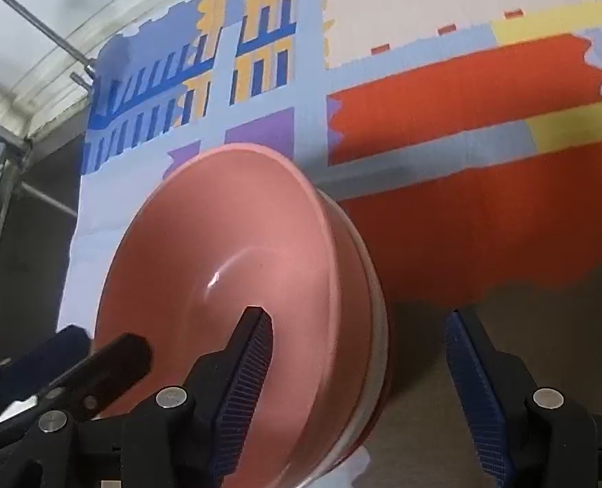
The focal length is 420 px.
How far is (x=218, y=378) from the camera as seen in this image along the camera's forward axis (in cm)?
9.0

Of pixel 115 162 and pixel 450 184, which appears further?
pixel 115 162

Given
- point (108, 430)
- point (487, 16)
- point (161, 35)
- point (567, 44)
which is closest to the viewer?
point (108, 430)

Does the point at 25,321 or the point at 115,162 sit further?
the point at 25,321

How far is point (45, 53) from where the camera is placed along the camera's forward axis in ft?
1.648

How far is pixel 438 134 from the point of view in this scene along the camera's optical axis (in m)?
0.228

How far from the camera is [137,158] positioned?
14.53 inches

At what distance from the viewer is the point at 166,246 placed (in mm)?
188

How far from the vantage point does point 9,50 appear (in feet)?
1.582

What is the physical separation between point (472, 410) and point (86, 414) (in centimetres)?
11.8

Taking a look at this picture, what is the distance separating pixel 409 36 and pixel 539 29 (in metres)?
0.092

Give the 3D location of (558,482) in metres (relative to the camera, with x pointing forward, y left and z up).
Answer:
(0.051, -0.039, -0.040)

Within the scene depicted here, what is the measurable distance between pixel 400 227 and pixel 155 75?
0.327 m

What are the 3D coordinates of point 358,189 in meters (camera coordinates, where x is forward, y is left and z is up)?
(0.242, -0.033, 0.031)

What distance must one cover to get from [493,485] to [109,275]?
198 millimetres

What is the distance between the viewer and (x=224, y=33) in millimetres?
371

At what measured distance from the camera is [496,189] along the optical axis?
0.659 ft

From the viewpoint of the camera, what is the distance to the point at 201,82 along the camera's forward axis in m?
0.358

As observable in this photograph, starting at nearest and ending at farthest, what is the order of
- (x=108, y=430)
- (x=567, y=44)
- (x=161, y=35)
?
(x=108, y=430) → (x=567, y=44) → (x=161, y=35)

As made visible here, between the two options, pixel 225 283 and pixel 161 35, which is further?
pixel 161 35

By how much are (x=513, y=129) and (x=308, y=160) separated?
12.7 cm

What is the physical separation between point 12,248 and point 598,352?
67.7cm

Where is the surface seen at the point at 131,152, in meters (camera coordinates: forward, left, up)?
(0.377, 0.164, 0.084)
